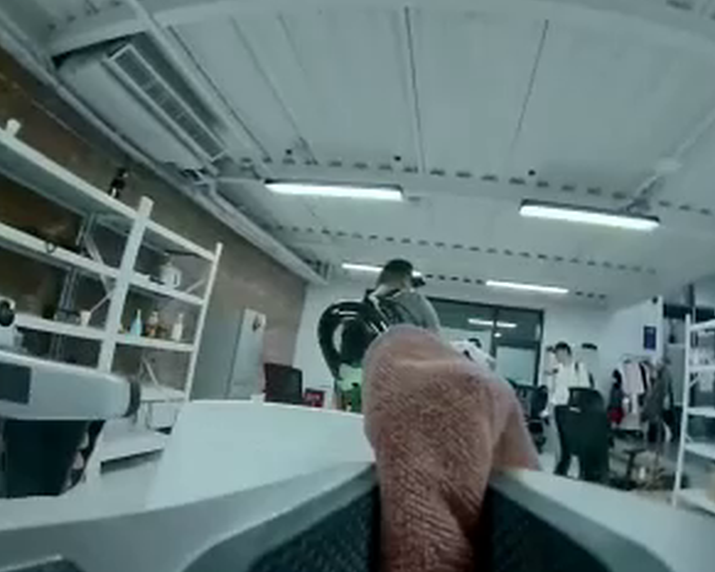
Q1. How far is the point at [672, 209] from where the picture was taken?
A1. Somewhere near 2.66 meters.

Q2. I'm checking: the point at [546, 325] further than 2 meters from the camera? True or false?
A2. True

Q3. Distance of the point at [524, 298] relative to the point at [207, 45]?
A3. Roughly 4.82 meters.

Q4. how much further back is the point at [524, 298] compared to the point at [522, 224]
A4. It's 1.19 meters deeper.

